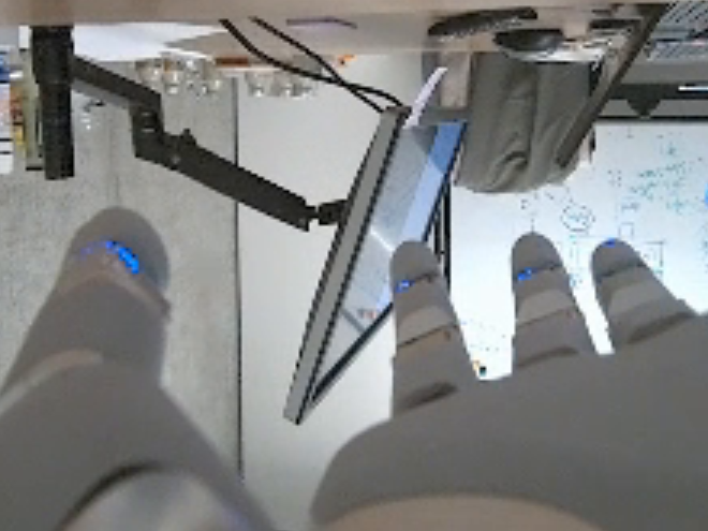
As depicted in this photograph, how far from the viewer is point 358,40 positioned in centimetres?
121.3

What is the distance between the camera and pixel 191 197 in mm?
2351

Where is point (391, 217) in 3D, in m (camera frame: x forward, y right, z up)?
(0.930, 0.051, 0.060)

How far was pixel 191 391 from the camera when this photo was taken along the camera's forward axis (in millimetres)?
2410

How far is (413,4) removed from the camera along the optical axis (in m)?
0.65

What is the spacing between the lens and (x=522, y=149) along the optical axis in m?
1.72

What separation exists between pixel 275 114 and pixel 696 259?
150.4 centimetres

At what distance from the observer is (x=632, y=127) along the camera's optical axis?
2.11 metres

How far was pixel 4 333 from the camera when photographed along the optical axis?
159.3cm

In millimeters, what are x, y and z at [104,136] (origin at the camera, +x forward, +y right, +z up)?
(1885, -642, 314)

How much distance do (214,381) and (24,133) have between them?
140.1cm

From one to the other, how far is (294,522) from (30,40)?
221.4cm

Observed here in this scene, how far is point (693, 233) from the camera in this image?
210.5 centimetres

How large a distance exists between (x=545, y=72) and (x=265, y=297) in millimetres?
1422

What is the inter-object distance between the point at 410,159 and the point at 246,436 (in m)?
2.05

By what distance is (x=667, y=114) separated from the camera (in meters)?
2.07

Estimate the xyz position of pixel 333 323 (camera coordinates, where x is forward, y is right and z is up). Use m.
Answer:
(0.851, -0.021, -0.059)
